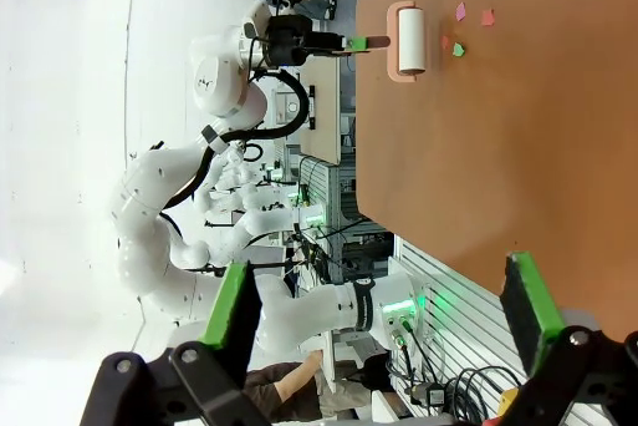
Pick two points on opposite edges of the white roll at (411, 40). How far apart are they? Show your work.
Actual size ≈ 11.0 cm
Edges: (411, 9), (411, 74)
Size in the image = 74 - 9 = 65 px
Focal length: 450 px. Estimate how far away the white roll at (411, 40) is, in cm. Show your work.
Depth = focal length * actual size / size in the image = 450 * 11.0 / 65 = 76.2 cm
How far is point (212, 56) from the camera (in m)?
0.77
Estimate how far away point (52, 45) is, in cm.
357.9
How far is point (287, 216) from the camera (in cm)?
260.6
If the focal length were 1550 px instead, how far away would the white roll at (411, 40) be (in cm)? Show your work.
Depth = focal length * actual size / size in the image = 1550 * 11.0 / 65 = 262.3 cm
